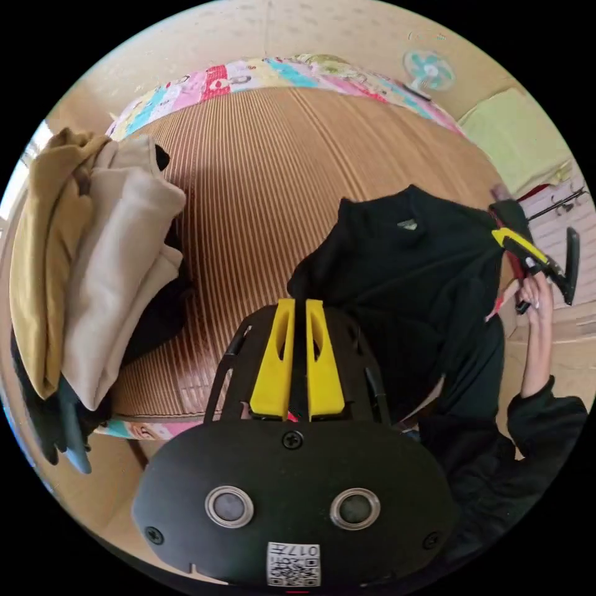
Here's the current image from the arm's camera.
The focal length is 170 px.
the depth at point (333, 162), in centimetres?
about 26.9 cm
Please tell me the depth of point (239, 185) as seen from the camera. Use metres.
about 0.245 m
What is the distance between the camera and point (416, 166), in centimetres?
about 30.3 cm
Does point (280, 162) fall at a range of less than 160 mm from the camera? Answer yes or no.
no
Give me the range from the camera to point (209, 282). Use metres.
about 0.224 m
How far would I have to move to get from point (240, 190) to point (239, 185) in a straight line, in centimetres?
about 1.3 cm
